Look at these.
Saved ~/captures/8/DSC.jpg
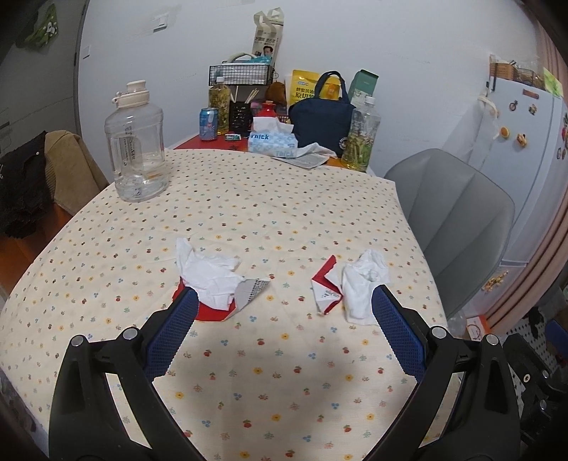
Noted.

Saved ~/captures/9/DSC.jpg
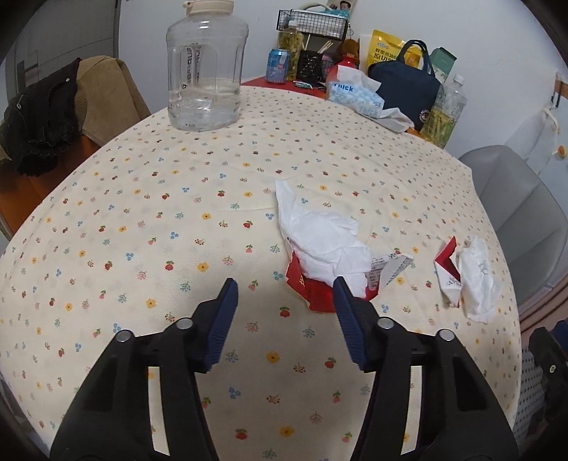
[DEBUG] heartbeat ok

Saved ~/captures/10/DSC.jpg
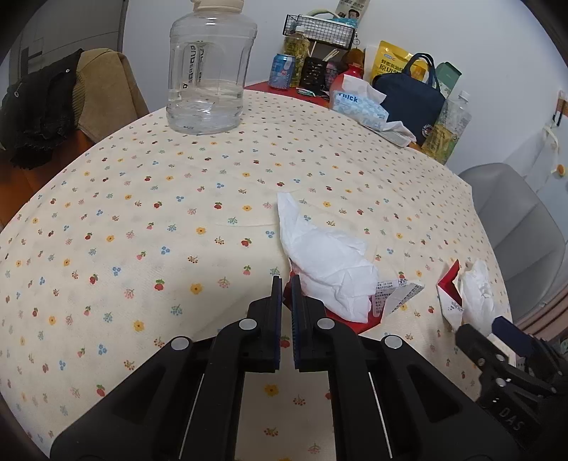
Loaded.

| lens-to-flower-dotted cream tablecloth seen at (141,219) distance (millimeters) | 156 |
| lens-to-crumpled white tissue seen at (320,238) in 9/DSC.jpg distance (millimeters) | 161 |
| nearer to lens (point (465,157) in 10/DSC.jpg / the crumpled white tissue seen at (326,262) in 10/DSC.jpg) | crumpled white tissue seen at (326,262) in 10/DSC.jpg |
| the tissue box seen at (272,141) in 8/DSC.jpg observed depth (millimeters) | 571 |
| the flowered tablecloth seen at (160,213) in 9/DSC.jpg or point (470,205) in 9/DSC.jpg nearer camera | flowered tablecloth seen at (160,213) in 9/DSC.jpg |
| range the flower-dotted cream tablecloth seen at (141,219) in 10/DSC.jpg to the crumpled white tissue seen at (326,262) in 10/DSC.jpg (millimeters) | 152 |
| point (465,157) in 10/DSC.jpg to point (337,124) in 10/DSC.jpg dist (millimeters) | 833 |
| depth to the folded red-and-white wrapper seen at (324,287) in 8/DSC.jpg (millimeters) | 258 |
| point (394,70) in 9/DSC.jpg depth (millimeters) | 441 |
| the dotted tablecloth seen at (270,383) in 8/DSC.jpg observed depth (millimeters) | 162 |
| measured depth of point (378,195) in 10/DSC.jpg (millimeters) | 258 |
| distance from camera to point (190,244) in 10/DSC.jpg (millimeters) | 153 |
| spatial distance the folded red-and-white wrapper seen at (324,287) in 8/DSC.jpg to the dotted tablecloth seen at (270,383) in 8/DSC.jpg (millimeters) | 134 |
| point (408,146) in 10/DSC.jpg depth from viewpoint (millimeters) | 486 |
